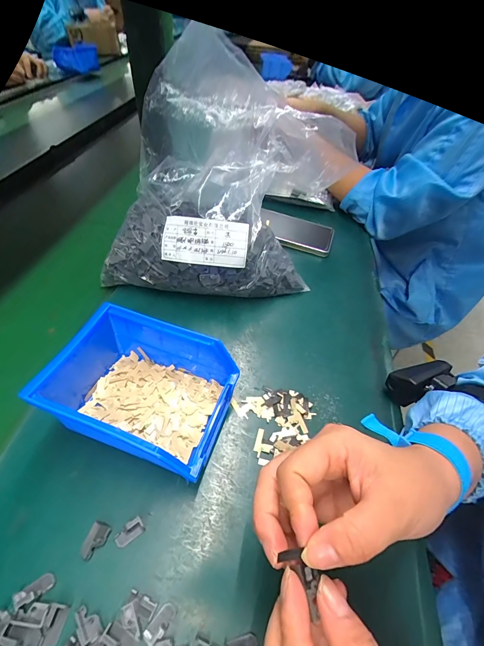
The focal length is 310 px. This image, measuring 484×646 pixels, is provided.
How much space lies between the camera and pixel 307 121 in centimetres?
37.6

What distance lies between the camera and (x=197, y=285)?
0.38 meters

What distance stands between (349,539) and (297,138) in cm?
39.4

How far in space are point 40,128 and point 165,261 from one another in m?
1.49

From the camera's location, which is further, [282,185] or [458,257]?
[458,257]

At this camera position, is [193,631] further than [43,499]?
No

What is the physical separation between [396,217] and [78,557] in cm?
60.6

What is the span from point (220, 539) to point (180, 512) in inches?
1.48

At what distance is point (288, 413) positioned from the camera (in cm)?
31.0

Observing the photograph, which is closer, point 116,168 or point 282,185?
point 282,185

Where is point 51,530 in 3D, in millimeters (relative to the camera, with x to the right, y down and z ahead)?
(-143, 155, 231)

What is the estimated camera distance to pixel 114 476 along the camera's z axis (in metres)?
0.26

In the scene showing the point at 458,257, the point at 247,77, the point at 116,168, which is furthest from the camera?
the point at 116,168

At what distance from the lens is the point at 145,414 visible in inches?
11.24

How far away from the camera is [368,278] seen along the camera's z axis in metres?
0.47

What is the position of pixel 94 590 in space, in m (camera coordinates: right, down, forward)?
(-0.101, 0.183, 0.211)

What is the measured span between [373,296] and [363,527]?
1.143ft

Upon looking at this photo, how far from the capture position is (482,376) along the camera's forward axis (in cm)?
29.0

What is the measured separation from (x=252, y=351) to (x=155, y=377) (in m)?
0.11

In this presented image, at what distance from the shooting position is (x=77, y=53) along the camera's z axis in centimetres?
118.3

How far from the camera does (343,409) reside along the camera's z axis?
324mm

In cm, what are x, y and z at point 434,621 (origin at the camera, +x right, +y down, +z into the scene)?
(13.3, 20.5, 21.2)

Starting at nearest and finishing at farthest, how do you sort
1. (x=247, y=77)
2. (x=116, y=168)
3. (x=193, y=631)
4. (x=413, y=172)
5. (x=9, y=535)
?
(x=193, y=631) → (x=9, y=535) → (x=247, y=77) → (x=413, y=172) → (x=116, y=168)
